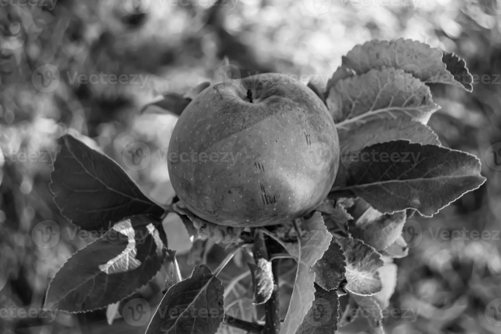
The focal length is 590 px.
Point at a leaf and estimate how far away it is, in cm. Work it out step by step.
Position in the image: (412, 176)
Edges: (332, 188), (484, 178)
Apparent span = sqrt((484 - 332)^2 + (188 - 178)^2) = 152 px
Real span ≈ 7.2 cm
Distance = focal length * real span / apparent span = 590 * 7.2 / 152 = 27.9 cm
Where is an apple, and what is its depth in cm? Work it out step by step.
Position in the image: (254, 151)
Edges: (169, 172), (335, 133)
Apparent span = sqrt((335 - 169)^2 + (172 - 133)^2) = 171 px
Real span ≈ 7.5 cm
Distance = focal length * real span / apparent span = 590 * 7.5 / 171 = 25.9 cm
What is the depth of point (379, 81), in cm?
29.9
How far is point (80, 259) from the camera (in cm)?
28.6
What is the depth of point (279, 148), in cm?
25.1
